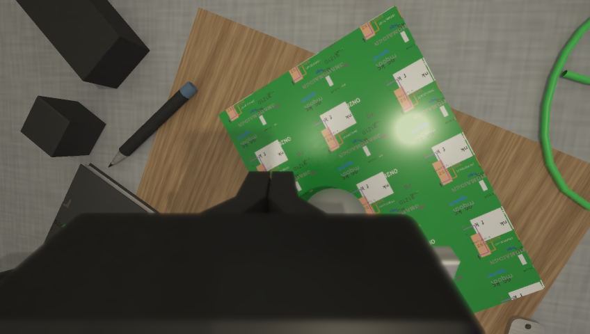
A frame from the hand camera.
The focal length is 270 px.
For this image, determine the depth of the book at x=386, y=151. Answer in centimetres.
Somewhere near 18.3 centimetres.
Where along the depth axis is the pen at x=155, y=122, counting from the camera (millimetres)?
I'd estimate 212 millimetres.
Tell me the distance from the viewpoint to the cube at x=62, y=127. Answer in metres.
That's 0.199 metres.
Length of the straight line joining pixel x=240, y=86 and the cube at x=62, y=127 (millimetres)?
About 136 millimetres apart.
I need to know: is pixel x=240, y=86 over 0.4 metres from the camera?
No
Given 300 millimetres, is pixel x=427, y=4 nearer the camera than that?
Yes
